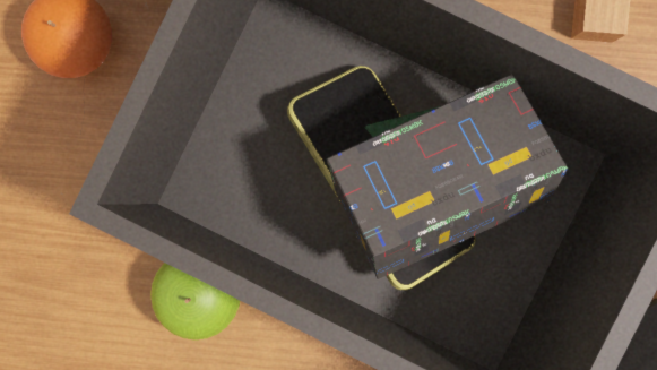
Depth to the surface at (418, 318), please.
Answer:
~62.3 centimetres
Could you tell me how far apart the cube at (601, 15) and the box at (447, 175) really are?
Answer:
~18.8 centimetres
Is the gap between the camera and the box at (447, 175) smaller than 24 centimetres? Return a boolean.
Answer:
false
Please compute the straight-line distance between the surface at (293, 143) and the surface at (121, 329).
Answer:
~19.0 centimetres
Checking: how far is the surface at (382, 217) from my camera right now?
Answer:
~50.1 centimetres
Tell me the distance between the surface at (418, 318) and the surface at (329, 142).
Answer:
~14.8 centimetres
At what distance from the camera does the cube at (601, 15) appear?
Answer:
~60.1 centimetres
